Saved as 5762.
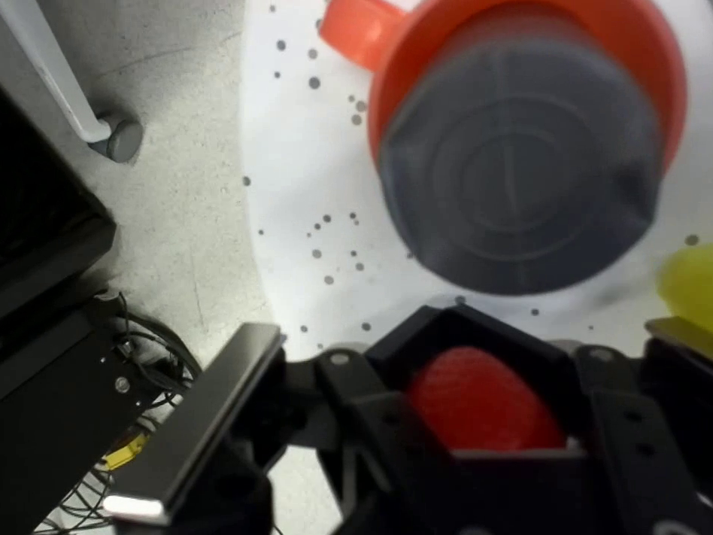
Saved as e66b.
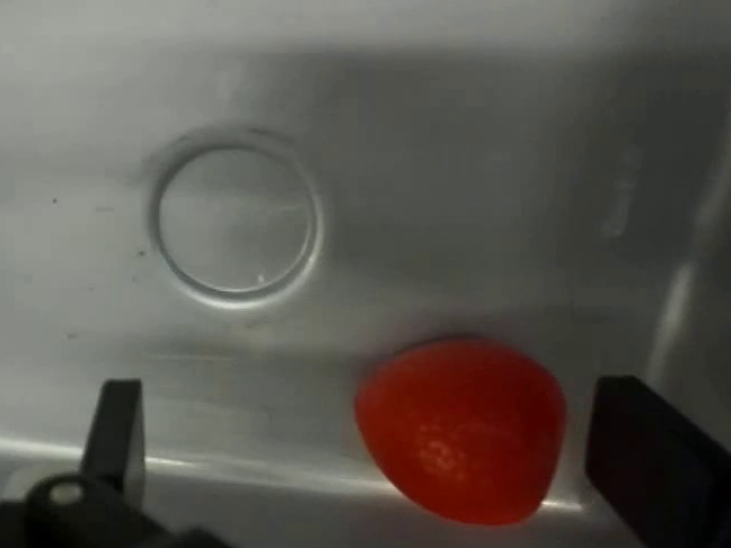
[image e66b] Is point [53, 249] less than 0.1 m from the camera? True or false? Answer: false
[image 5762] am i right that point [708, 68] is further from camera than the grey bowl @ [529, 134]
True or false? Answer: true
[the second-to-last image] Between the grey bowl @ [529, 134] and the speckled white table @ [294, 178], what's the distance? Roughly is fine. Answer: about 0.09 m
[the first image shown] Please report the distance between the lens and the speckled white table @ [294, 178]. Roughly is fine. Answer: about 0.16 m
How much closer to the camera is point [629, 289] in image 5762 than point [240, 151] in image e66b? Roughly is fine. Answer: 0.04 m
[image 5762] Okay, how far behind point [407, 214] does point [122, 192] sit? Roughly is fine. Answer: about 0.73 m
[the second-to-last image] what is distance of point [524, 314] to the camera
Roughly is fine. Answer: about 0.17 m
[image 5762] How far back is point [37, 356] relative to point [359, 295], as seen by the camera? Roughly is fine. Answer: about 0.57 m
